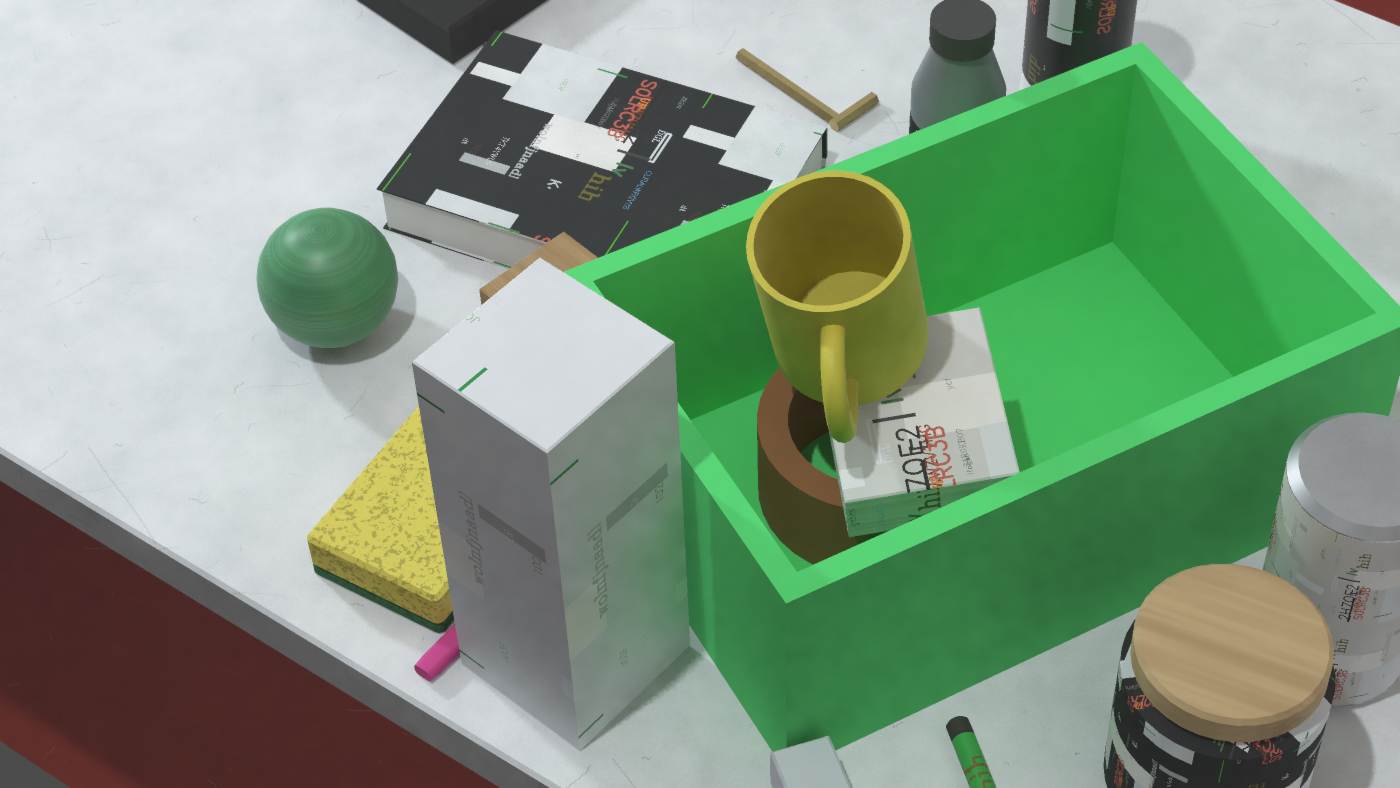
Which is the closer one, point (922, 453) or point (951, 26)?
point (922, 453)

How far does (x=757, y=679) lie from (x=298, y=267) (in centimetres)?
30.4

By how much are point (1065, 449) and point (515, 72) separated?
1.159 ft

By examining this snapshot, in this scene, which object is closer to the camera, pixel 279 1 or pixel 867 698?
pixel 867 698

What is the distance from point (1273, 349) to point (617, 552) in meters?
0.336

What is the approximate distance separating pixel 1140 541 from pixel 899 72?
1.196 ft

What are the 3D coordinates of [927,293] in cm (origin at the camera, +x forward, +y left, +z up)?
(124.9, -10.8, 4.8)

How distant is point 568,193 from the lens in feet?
4.235

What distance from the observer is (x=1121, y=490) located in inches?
42.39

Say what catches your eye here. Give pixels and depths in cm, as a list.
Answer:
- mug (834, 263): 114.6 cm
- box (558, 497): 98.6 cm

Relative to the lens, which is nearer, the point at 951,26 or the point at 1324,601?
the point at 1324,601

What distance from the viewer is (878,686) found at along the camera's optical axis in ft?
3.575

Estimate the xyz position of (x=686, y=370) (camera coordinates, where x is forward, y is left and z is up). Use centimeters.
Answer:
(120.0, 0.6, 1.1)

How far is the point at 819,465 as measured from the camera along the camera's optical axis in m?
1.207

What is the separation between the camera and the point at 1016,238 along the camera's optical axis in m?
1.254

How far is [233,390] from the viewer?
4.102ft

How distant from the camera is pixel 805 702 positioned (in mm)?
1070

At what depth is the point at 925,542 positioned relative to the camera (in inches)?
40.57
